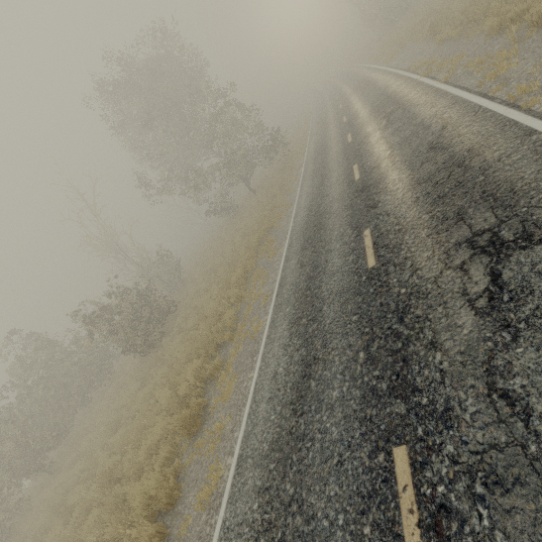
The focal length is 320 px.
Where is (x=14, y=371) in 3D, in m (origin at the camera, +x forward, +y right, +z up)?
(21.76, -16.53, -6.42)

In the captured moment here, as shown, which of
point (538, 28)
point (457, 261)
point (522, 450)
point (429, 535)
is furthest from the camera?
point (538, 28)

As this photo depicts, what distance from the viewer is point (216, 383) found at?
31.3 ft

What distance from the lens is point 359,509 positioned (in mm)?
3565

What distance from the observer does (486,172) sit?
544 cm

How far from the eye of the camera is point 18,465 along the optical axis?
1858 cm

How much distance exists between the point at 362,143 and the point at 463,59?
4.25 metres

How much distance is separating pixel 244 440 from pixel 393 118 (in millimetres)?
11615

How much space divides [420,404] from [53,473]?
69.6ft

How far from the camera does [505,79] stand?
24.0 feet

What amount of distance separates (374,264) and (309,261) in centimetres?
301

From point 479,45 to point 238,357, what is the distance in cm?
1306

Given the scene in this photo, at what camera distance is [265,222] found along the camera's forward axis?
17.1m

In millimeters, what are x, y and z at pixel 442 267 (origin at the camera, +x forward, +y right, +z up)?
(4805, 2681, 67)

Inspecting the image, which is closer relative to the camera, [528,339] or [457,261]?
[528,339]

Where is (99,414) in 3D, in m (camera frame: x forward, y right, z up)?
(17.97, -9.17, -7.70)

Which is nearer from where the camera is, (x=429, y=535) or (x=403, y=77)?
(x=429, y=535)

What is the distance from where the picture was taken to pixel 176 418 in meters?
8.54

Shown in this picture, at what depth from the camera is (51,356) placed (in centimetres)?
2240

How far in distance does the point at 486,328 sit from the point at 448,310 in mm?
602

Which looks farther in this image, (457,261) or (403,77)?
(403,77)

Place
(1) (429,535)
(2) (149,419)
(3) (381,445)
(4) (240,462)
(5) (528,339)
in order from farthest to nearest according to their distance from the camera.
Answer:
(2) (149,419), (4) (240,462), (3) (381,445), (5) (528,339), (1) (429,535)

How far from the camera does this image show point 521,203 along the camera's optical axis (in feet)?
14.4
